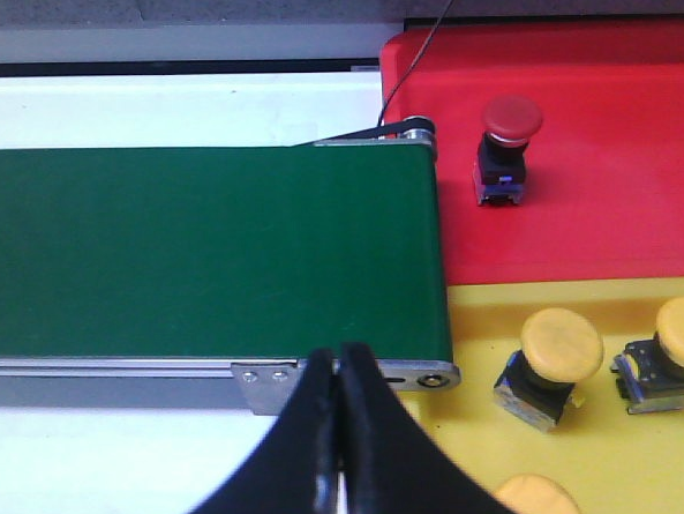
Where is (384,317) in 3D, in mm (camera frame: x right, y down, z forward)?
(22, 31, 294)

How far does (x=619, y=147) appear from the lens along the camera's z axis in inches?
17.29

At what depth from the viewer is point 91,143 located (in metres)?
0.477

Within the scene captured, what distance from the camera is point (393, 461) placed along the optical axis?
0.074m

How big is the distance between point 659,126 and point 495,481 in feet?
1.020

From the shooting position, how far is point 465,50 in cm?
48.7

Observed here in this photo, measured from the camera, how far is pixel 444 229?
404mm

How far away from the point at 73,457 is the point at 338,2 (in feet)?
1.225

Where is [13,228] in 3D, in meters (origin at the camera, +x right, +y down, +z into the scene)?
(-0.195, -0.017, 0.337)

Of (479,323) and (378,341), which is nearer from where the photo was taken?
(378,341)

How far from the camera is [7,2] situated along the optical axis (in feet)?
1.498

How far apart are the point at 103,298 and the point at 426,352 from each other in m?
0.174

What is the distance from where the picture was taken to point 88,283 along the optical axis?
1.029ft

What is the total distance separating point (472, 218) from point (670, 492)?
0.198 meters

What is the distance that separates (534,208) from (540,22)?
0.571ft

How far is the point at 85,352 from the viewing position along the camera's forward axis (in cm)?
29.1

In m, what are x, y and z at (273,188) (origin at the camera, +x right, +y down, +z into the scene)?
(-0.042, -0.042, 0.346)

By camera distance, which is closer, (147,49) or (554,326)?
(554,326)

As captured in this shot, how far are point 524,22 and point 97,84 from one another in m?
0.382

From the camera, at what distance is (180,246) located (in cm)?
32.5

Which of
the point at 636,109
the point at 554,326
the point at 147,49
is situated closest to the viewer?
the point at 554,326

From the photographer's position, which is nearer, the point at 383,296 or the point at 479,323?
the point at 383,296

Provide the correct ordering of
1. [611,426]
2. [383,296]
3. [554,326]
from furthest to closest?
1. [611,426]
2. [383,296]
3. [554,326]
